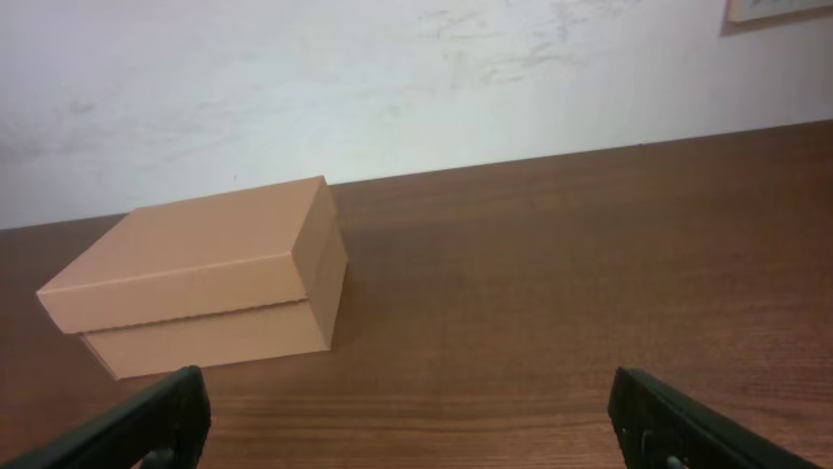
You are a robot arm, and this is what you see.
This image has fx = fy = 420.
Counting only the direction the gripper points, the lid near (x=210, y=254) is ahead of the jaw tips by 0.201 meters.
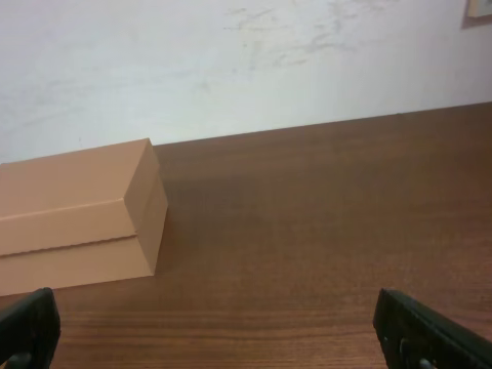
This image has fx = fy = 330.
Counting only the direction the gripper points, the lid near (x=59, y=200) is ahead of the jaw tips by 0.201 meters.
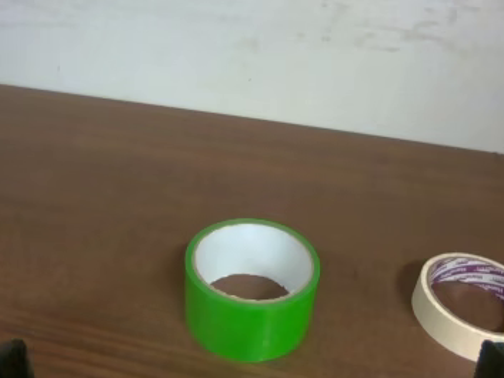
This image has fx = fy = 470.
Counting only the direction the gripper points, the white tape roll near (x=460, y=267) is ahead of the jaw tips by 0.245 meters.
